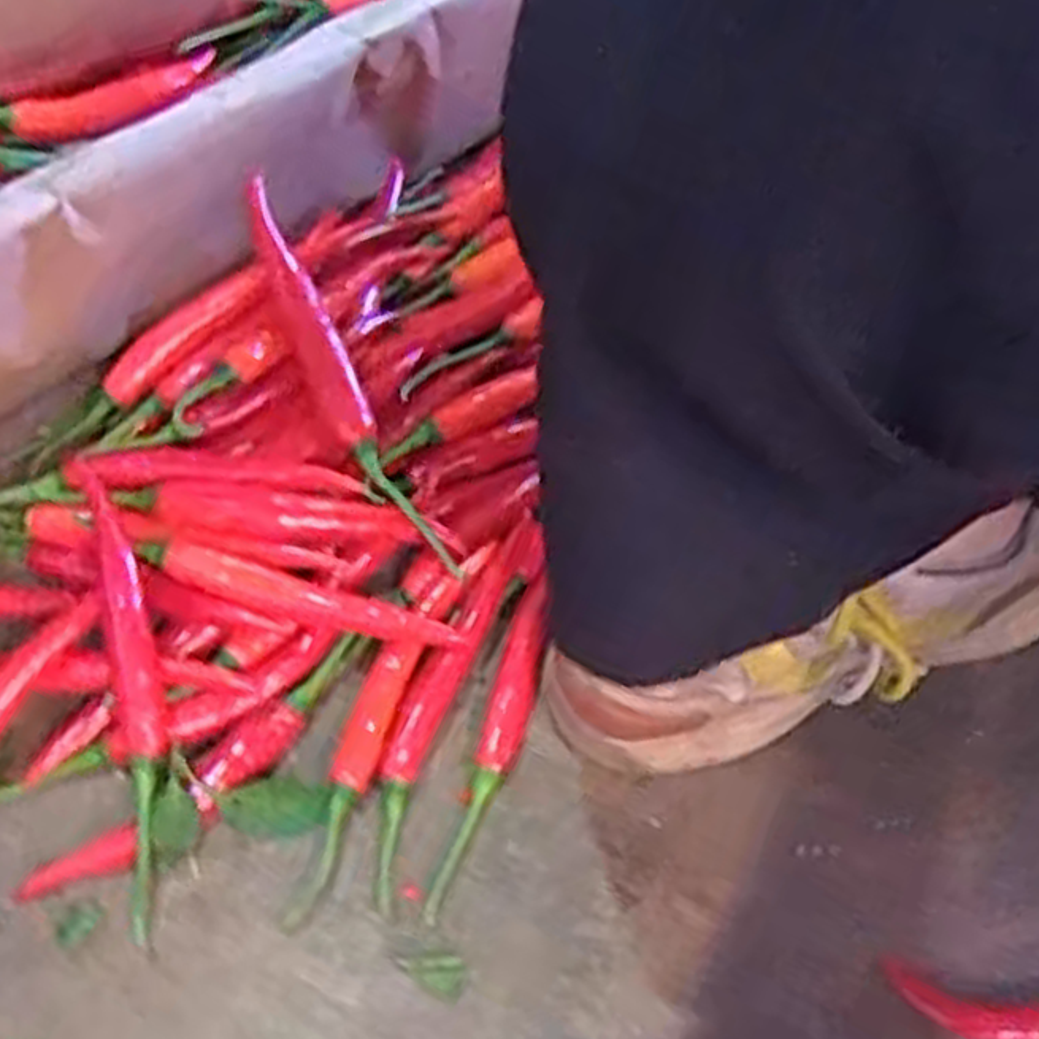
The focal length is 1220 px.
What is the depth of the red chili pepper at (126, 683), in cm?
49.2
